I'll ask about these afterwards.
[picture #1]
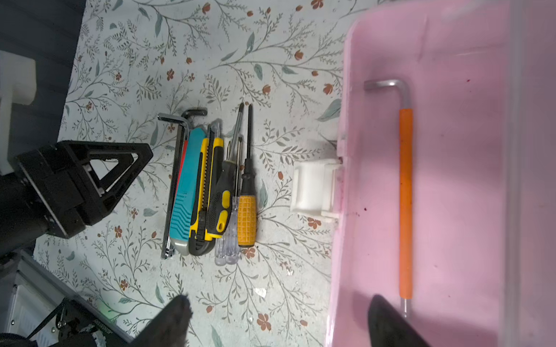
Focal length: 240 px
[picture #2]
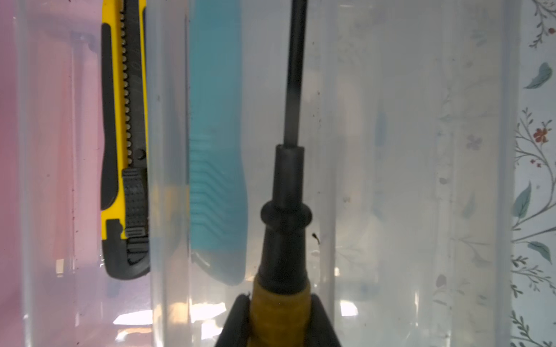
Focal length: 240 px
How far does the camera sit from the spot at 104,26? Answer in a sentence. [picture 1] The range from the camera to the spot at 104,26 is 456 millimetres.
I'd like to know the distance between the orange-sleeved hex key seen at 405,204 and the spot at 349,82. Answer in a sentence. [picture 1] The segment joining the orange-sleeved hex key seen at 405,204 and the spot at 349,82 has a length of 114 millimetres.
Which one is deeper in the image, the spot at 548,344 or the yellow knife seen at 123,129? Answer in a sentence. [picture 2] From the camera's viewpoint, the farther of the yellow knife seen at 123,129 and the spot at 548,344 is the spot at 548,344.
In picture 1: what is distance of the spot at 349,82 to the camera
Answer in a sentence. The estimated depth of the spot at 349,82 from the camera is 186 millimetres.
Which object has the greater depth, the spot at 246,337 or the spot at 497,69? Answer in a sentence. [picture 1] Out of the spot at 246,337 and the spot at 497,69, the one further from the camera is the spot at 246,337.
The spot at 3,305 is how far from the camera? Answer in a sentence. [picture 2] The camera is separated from the spot at 3,305 by 183 millimetres.
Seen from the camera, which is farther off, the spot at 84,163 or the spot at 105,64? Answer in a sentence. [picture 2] Depth comparison of the spot at 84,163 and the spot at 105,64: the farther is the spot at 84,163.
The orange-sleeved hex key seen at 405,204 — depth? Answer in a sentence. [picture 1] Along the camera's viewing axis, the orange-sleeved hex key seen at 405,204 is 217 millimetres out.
